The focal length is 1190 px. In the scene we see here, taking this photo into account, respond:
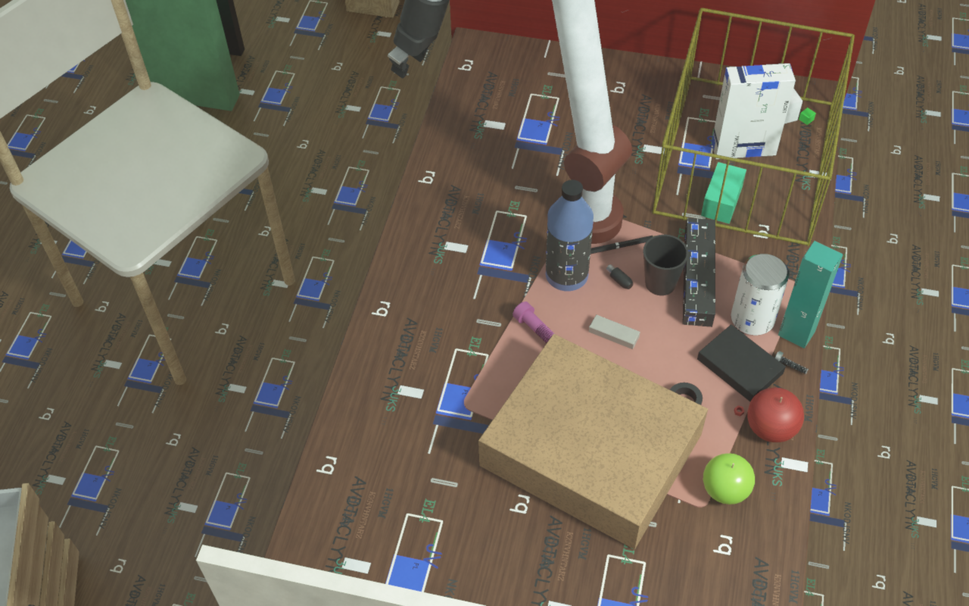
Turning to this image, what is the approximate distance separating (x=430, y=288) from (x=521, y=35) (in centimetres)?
59.9

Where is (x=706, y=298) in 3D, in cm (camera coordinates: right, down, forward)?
(33.4, -0.7, 178.8)

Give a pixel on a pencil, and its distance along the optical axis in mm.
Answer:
(620, 245), 1884 mm

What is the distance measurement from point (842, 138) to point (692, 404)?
191.9cm

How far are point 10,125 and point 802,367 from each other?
2538 millimetres

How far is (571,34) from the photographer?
1611 mm

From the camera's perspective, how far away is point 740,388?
5.636 feet

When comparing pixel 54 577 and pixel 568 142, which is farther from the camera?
pixel 54 577

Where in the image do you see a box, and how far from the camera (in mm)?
[809, 294], 1679 mm

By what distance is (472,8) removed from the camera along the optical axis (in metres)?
2.168

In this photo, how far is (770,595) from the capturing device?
1.551 m

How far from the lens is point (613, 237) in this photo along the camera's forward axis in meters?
1.898

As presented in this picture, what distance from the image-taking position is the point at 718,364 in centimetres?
173.3

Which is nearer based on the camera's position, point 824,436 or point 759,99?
point 759,99

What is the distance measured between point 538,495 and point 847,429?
1.375 meters

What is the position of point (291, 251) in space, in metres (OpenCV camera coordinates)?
(-0.504, -0.134, 3.110)

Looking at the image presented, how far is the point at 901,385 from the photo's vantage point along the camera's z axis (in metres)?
2.836

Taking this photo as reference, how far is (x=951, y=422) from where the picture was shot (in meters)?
2.774

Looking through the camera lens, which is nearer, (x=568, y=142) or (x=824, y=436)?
(x=568, y=142)
